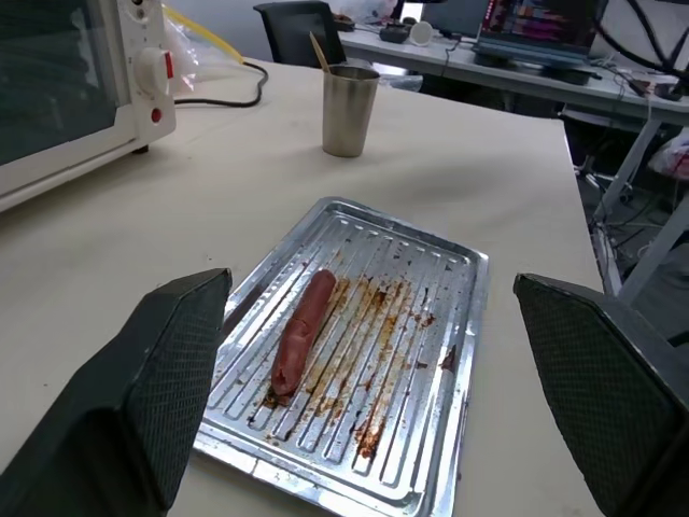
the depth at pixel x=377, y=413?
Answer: Judging by eye, pixel x=377, y=413 is 21.2 cm from the camera.
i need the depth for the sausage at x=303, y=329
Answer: The camera is separated from the sausage at x=303, y=329 by 23.7 cm.
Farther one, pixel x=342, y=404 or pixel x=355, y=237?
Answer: Looking at pixel x=342, y=404 and pixel x=355, y=237, the one further back is pixel x=355, y=237.
